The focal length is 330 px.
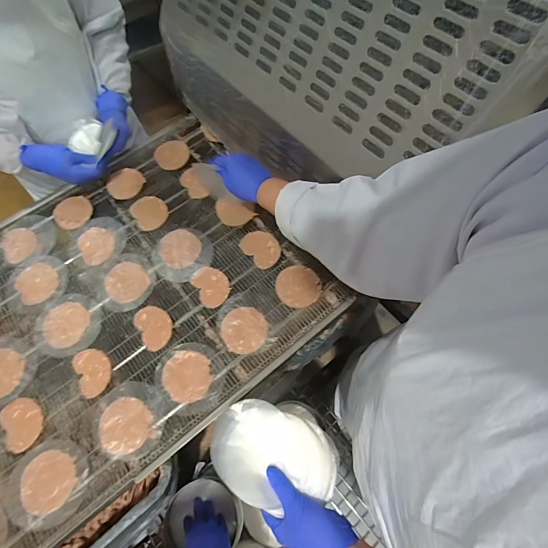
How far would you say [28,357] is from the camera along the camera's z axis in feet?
2.03

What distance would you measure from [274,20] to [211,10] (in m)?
0.16

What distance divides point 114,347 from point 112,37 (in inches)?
27.72

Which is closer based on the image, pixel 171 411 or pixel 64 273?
pixel 171 411

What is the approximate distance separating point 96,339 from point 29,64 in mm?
542

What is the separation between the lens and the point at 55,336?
0.63 m

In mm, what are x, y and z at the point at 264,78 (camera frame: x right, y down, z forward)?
(-15, -316, 542)

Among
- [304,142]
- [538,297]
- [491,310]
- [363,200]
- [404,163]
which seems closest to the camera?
[538,297]

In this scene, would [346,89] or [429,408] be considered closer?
[429,408]

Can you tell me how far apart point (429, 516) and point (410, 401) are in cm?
6.7

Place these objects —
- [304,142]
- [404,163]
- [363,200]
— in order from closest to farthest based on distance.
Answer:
[404,163], [363,200], [304,142]

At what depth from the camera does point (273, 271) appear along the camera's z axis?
0.67 meters

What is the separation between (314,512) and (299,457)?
0.218 feet

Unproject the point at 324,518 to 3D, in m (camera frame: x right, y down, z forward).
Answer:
(0.066, 0.318, 0.435)

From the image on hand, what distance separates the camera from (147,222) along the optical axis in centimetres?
73.1

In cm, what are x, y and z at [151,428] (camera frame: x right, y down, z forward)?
(-20.5, 25.8, 55.9)

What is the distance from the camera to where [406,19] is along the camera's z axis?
389 millimetres

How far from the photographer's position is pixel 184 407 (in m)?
0.57

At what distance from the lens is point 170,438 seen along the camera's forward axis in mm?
555

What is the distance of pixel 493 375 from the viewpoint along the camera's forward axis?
0.19 meters

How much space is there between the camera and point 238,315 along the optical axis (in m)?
0.63

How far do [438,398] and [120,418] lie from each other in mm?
531

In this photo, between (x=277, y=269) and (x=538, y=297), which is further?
(x=277, y=269)
